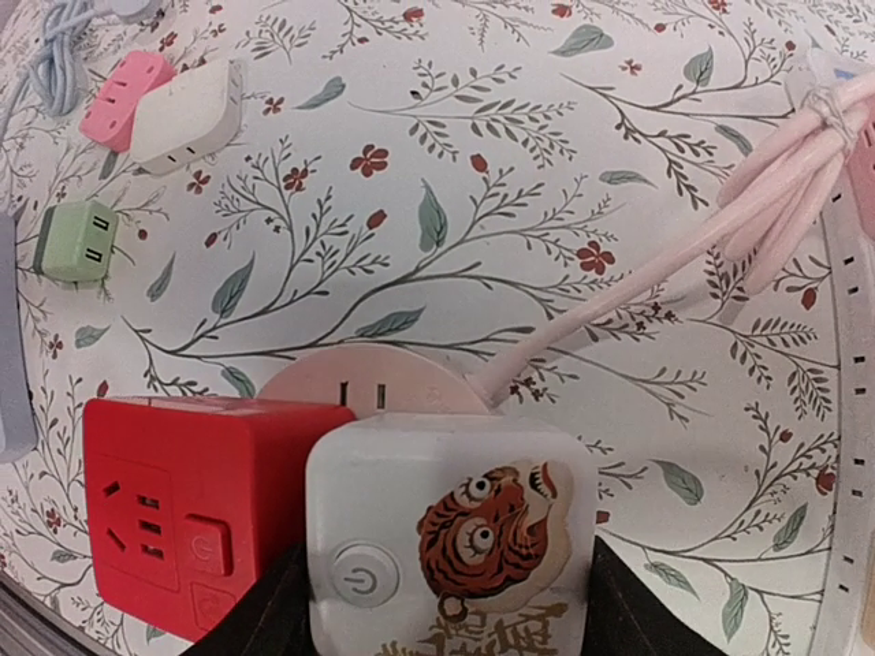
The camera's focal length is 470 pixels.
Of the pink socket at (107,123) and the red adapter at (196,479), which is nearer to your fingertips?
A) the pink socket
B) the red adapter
B
